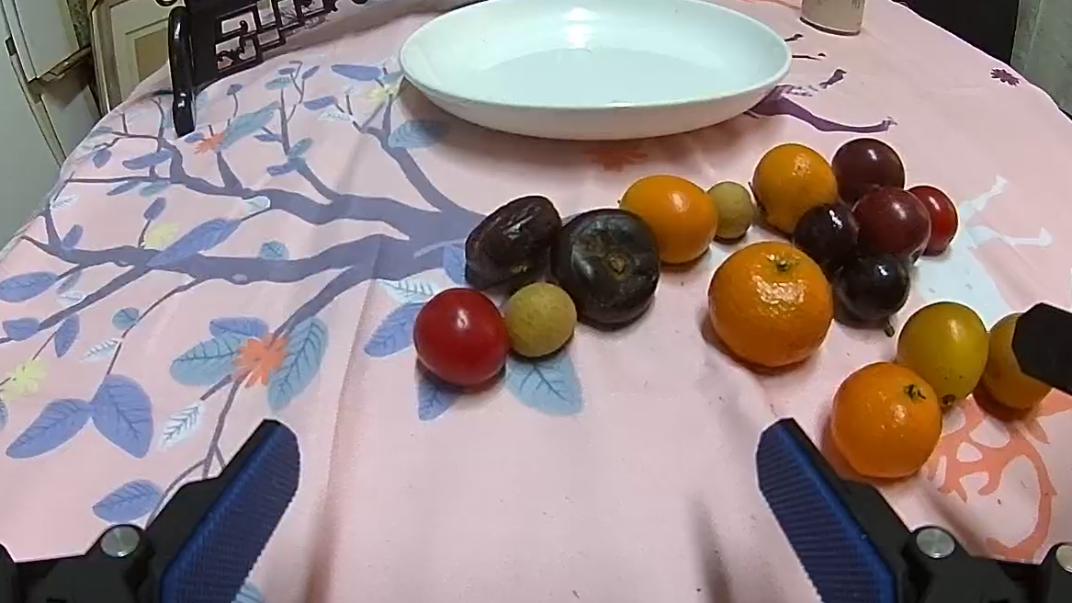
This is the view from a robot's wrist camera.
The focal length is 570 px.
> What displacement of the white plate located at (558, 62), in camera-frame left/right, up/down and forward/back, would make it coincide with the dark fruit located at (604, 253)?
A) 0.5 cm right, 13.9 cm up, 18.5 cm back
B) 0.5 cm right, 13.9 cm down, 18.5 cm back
B
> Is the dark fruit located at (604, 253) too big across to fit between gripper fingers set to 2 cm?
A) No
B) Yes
B
